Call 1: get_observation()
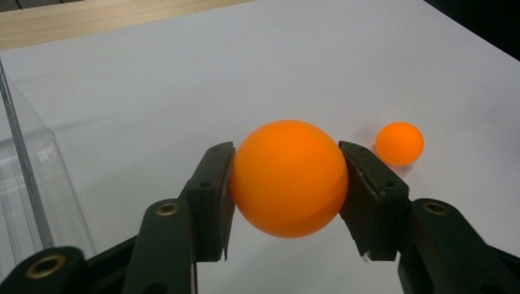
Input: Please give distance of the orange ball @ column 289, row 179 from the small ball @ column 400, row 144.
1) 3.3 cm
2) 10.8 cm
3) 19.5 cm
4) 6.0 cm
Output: 3
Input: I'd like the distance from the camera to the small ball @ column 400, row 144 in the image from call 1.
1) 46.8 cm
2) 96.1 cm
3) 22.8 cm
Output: 3
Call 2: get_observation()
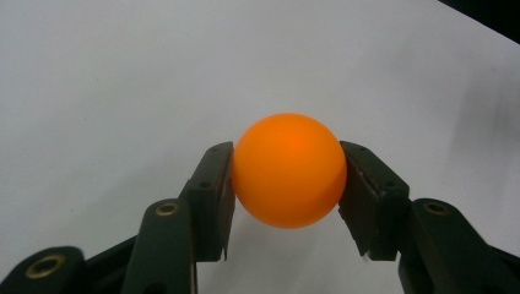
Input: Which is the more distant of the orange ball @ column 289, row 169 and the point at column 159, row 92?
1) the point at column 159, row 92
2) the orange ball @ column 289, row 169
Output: 1
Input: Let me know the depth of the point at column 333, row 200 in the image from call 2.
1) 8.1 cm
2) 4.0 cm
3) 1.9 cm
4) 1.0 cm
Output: 1
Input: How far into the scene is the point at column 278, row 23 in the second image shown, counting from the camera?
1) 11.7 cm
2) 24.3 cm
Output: 2
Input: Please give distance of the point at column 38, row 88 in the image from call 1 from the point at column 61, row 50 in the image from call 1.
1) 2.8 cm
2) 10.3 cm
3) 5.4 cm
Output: 3
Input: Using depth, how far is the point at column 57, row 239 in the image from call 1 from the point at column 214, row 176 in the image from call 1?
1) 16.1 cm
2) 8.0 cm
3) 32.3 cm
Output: 1
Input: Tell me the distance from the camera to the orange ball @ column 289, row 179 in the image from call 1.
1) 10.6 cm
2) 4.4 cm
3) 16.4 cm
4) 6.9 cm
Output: 4
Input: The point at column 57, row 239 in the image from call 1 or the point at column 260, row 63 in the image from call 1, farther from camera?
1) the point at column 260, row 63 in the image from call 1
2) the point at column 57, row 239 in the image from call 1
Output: 1
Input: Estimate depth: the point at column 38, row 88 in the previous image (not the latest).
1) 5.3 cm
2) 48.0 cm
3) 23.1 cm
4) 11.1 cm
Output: 3
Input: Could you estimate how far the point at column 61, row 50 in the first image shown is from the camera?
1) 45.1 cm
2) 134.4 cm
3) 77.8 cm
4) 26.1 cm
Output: 4
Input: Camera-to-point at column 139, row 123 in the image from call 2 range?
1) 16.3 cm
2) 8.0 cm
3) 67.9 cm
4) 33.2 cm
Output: 1
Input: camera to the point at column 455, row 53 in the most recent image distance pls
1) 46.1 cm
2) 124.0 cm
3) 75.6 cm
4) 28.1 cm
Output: 4
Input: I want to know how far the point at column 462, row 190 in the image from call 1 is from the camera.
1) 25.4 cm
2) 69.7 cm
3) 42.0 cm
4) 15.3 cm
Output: 1
